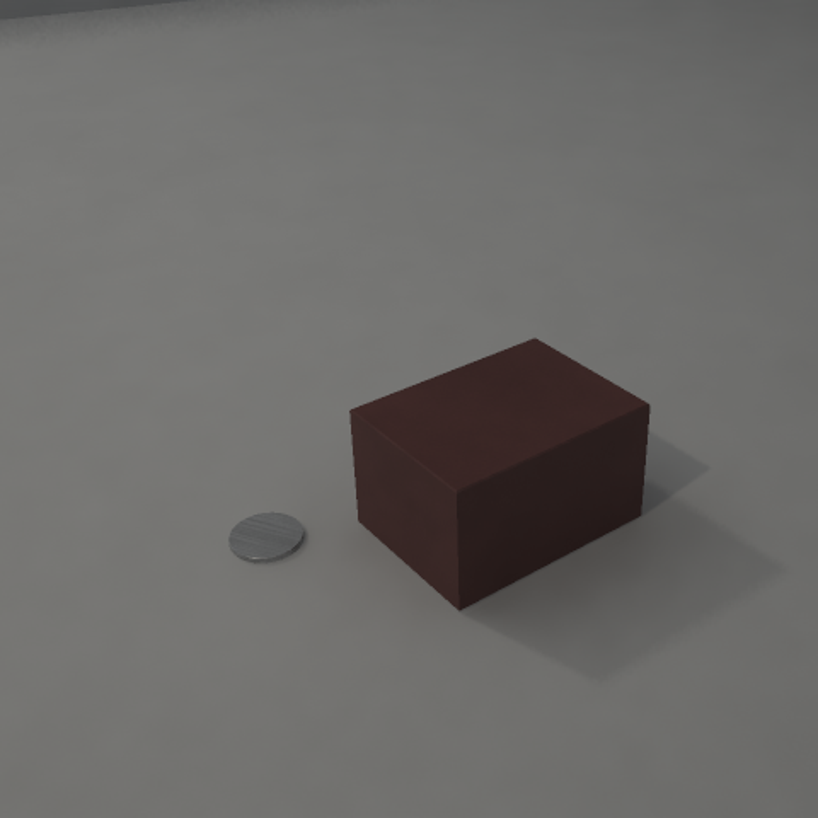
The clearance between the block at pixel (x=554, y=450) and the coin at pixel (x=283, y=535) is 1.7 cm.
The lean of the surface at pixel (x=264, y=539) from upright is 90°.
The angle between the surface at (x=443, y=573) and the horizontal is 90°.
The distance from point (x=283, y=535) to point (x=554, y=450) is 9.0 cm.
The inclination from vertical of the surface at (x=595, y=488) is 0°.
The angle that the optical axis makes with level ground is 32°.
